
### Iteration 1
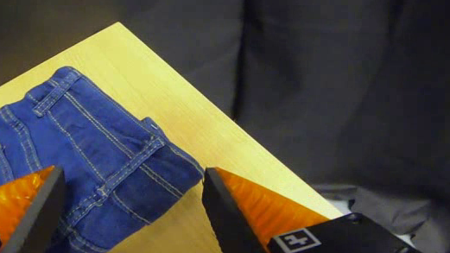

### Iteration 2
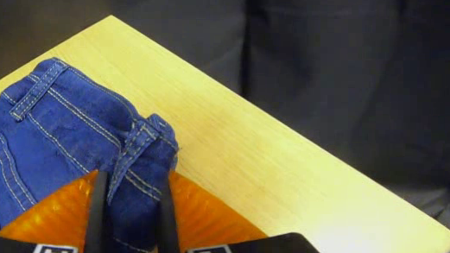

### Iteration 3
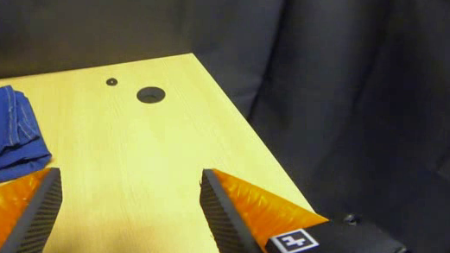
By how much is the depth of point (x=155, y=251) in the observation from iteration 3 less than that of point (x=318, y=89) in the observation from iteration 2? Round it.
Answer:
21 centimeters
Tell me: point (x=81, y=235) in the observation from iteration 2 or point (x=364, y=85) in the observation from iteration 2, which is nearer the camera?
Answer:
point (x=81, y=235) in the observation from iteration 2
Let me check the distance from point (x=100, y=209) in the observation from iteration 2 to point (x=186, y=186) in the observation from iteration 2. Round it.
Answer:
about 4 centimeters
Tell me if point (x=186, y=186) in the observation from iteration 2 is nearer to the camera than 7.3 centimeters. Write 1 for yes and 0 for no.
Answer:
0
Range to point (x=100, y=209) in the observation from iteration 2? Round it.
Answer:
about 10 centimeters
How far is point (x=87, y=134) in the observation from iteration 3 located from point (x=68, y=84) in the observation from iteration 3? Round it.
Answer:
about 17 centimeters
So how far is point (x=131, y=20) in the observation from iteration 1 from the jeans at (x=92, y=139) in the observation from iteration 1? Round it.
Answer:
about 22 centimeters
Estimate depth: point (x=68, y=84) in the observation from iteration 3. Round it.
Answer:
about 50 centimeters
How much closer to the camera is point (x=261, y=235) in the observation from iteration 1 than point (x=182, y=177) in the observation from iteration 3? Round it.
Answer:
30 centimeters
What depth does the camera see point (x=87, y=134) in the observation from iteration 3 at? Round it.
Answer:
about 43 centimeters
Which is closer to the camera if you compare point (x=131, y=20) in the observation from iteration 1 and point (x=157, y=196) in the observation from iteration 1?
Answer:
point (x=157, y=196) in the observation from iteration 1
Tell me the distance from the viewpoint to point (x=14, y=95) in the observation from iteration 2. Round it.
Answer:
about 17 centimeters
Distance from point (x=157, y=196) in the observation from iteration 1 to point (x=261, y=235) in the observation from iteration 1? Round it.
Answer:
about 12 centimeters
